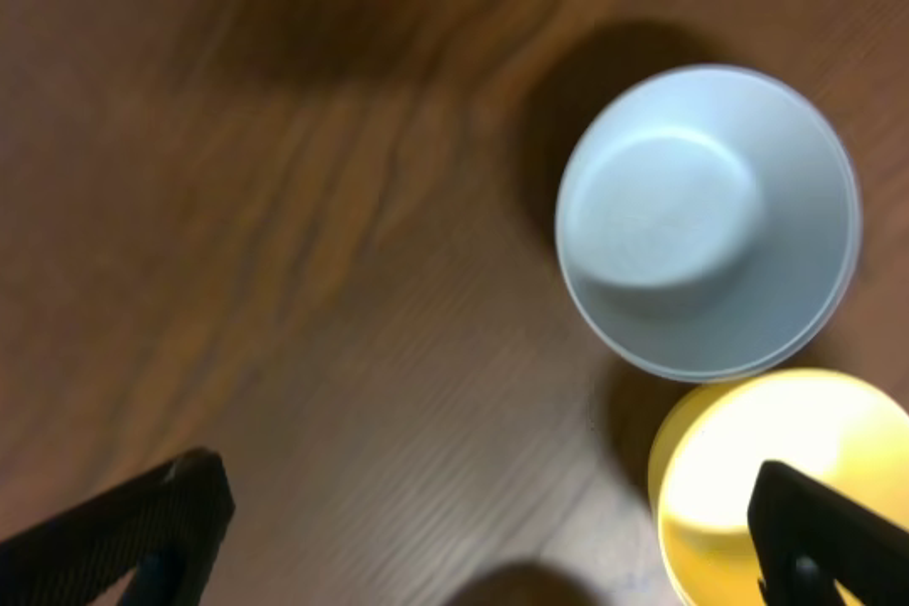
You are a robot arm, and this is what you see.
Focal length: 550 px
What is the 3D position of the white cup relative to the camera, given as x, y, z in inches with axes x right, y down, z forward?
(4.2, -1.4, 10.0)

